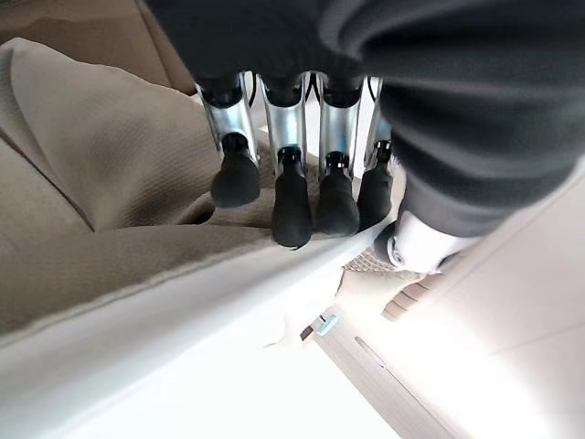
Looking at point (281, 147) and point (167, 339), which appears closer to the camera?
point (167, 339)

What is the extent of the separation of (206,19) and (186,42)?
0.038ft

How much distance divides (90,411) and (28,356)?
0.023 meters

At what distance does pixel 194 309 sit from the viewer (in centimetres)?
10.1

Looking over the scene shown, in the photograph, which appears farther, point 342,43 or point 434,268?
point 434,268

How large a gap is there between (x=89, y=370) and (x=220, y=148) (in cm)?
9.6

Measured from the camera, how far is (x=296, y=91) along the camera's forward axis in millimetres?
112

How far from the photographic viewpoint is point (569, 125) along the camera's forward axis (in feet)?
0.201

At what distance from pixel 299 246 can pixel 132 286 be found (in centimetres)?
6.3

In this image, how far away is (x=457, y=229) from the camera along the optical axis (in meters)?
0.108

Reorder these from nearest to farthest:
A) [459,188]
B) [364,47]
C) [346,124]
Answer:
[364,47] → [459,188] → [346,124]

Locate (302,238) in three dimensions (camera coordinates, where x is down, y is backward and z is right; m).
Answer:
(0.001, -0.120, 0.001)

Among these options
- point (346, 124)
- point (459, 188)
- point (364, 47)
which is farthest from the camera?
point (346, 124)

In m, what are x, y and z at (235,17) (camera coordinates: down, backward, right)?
(-0.049, -0.064, -0.014)

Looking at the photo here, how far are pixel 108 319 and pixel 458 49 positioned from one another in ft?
0.376

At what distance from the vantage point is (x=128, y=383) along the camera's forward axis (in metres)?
0.085

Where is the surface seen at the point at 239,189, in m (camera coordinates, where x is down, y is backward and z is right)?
(-0.020, -0.122, -0.026)

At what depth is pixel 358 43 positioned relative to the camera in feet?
0.199

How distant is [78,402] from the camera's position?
79 mm

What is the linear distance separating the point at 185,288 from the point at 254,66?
0.075 meters

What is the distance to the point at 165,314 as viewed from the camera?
97mm

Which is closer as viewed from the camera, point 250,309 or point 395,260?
point 250,309

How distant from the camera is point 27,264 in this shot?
0.359 feet
